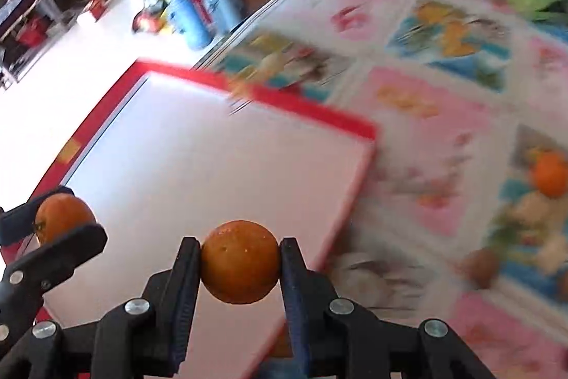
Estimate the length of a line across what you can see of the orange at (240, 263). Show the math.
Real span ≈ 3.1 cm
Edges: (240, 220), (240, 304)
Apparent span = 304 - 220 = 84 px
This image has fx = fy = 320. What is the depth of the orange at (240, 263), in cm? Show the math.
Distance from the camera = focal length × real span / apparent span = 320 × 3.1 / 84 = 11.8 cm
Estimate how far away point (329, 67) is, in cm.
27.6
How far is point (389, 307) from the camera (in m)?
0.16
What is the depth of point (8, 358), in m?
0.05
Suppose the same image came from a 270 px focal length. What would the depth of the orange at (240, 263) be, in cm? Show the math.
Distance from the camera = focal length × real span / apparent span = 270 × 3.1 / 84 = 10.0 cm
